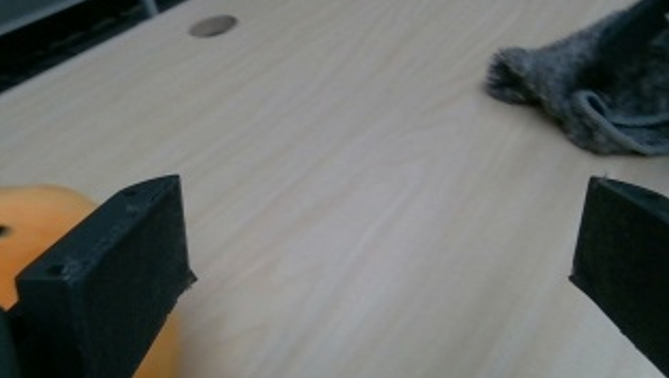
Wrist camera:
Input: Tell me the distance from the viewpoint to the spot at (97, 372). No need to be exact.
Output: 7 centimetres
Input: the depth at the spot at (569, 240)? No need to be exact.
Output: 23 centimetres
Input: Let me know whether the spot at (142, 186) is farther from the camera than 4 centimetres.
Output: yes
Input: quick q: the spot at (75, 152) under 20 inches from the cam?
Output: yes
